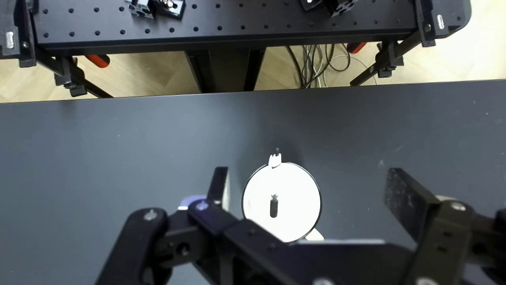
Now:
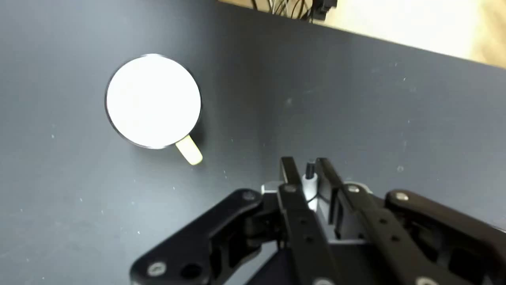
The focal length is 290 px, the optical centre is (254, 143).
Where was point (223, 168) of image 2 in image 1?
[336, 238]
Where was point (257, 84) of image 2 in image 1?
[348, 154]
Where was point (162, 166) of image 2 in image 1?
hidden
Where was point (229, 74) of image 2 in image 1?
[321, 151]
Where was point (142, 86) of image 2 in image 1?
[267, 192]
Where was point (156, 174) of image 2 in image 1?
hidden
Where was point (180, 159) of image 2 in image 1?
hidden
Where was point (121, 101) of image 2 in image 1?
[254, 210]
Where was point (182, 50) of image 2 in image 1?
[277, 140]
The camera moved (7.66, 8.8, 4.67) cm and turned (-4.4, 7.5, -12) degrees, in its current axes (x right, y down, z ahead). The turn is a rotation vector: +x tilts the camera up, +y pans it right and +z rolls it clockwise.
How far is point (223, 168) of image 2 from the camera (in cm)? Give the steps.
In image 1: (336, 238)
Lens distortion: small
With the camera's turn undone = (336, 238) rotated by (4.4, -7.5, 12) degrees = (277, 222)
Disparity in x = 277 − 223 = 54 px
Pixels from centre = 277 − 254 = 23 px
Depth = (focal length × move right − pixels from centre × move ahead) ÷ disparity = (290 × 7.66 − 23 × 4.67) ÷ 54 = (2221.4 − 107.41) ÷ 54 = 2113.99 ÷ 54 = 39.1 cm
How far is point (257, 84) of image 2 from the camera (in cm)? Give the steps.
In image 1: (348, 154)
Lens distortion: small
With the camera's turn undone = (348, 154) rotated by (4.4, -7.5, 12) degrees = (306, 147)
Disparity in y = 147 − 84 = 63 px
Pixels from centre = 147 − 143 = 4 px
Depth = (focal length × move down − pixels from centre × move ahead) ÷ disparity = (290 × 8.8 − 4 × 4.67) ÷ 63 = (2552 − 18.68) ÷ 63 = 2533.32 ÷ 63 = 40.2 cm
